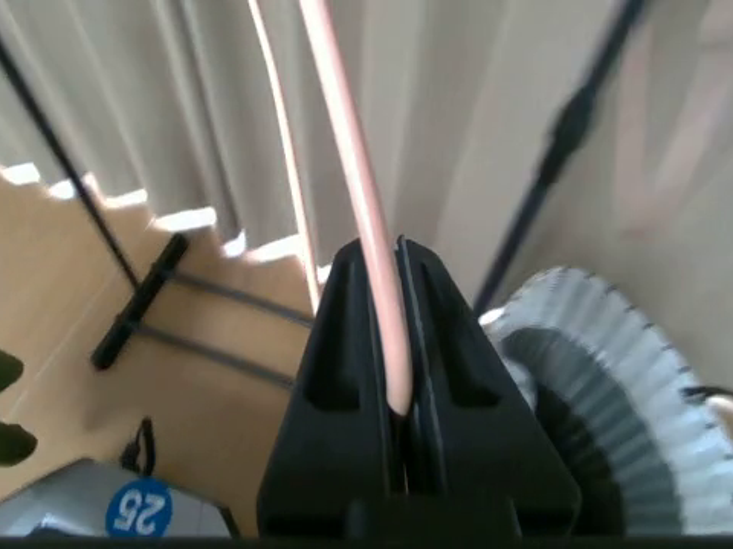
Say how far the spot at pixel (506,61) is from the spot at pixel (455,134). Give it in m. 0.159 m.
Can you estimate how far the spot at pixel (539,58) is from the spot at pixel (93,485)? Give it in m. 0.862 m.
What distance is the spot at pixel (388,49) from the camera at? Give it in m. 0.704 m.
what is distance between the spot at pixel (84,398) and the spot at pixel (388,49)
Give it in m. 0.932 m.
How far away does the spot at pixel (539,58) sit from the point where this was shot? Give it in m. 0.651 m.
